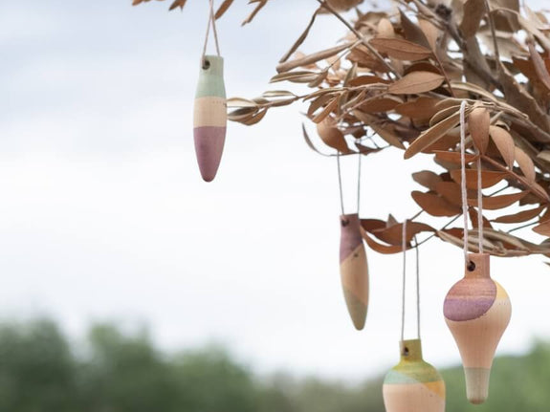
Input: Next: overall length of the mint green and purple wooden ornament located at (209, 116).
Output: approx. 63 mm
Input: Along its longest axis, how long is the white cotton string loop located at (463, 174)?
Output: approx. 81 mm
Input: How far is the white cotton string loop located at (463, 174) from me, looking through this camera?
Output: approx. 690 mm
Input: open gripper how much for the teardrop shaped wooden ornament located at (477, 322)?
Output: approx. 31 mm
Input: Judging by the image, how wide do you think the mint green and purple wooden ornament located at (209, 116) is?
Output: approx. 16 mm
